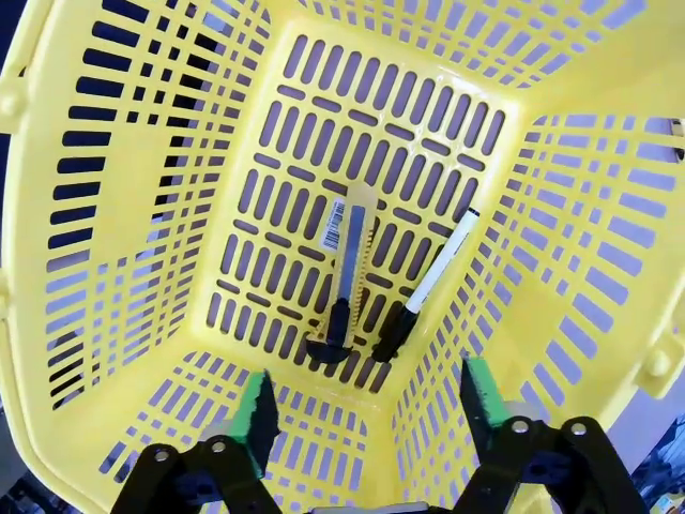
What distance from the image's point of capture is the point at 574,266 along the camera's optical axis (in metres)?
0.154

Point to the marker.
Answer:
(428,283)

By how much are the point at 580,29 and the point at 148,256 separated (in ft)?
0.872

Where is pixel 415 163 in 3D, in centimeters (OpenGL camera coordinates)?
(5.3, 7.0, -26.6)

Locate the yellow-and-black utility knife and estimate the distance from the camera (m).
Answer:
(345, 273), 0.282 m

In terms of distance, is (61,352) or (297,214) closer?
(61,352)

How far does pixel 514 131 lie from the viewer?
247mm

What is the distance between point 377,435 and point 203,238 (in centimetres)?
20.9

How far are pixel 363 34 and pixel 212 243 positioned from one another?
0.195 m

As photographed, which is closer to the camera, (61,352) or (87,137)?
(87,137)

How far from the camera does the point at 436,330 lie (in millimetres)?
285

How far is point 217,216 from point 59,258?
149mm

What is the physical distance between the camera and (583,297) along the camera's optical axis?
14.1 centimetres

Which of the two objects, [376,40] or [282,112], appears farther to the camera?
[282,112]

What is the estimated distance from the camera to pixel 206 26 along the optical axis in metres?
0.172

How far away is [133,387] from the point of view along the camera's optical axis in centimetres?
24.3

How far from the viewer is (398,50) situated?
0.241 metres

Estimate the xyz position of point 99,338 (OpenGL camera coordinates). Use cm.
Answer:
(-14.7, -4.7, -20.0)

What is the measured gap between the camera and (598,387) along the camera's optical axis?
0.378 feet
